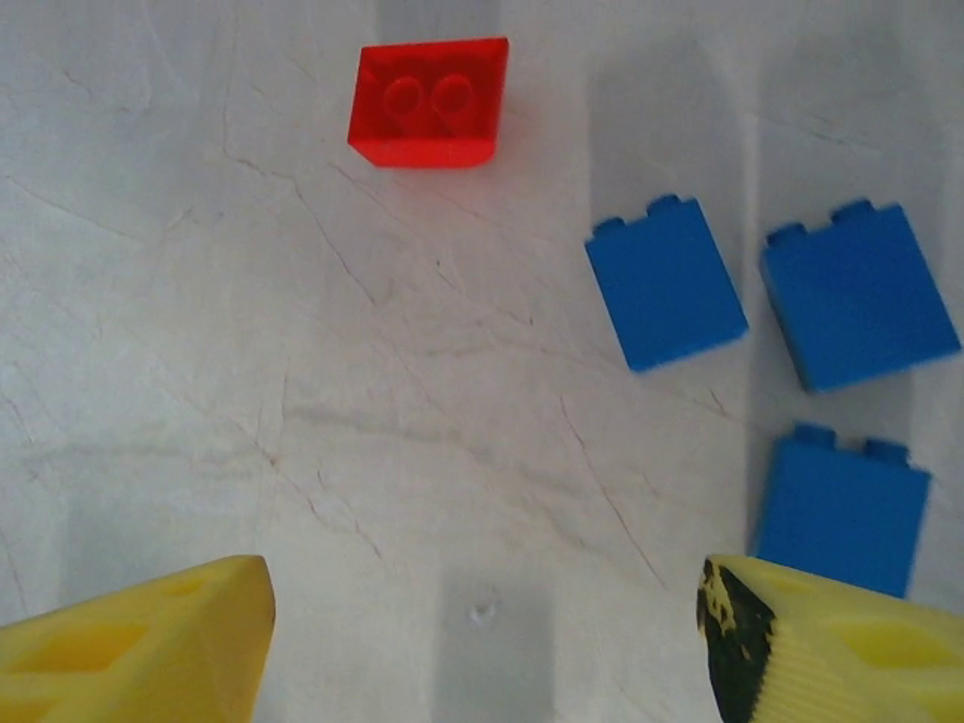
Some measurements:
Suppose the blue bricks near (663, 280) gets flicked horizontally so it crosses the whole picture before leaving. Does it go right or left?
=> Left
Seen from the camera, which direction should I sweep my arm to get from the blue bricks near (663, 280) over to the red brick near (430, 103): right or left?
=> Left
Scanning the photo from top to bottom, which of the blue bricks near (663, 280) or the red brick near (430, 103) would you reach last?
=> The blue bricks
With a dark bar growing down from the image's top, would the red brick near (430, 103) stay uncovered longer than the blue bricks near (663, 280)?
=> No
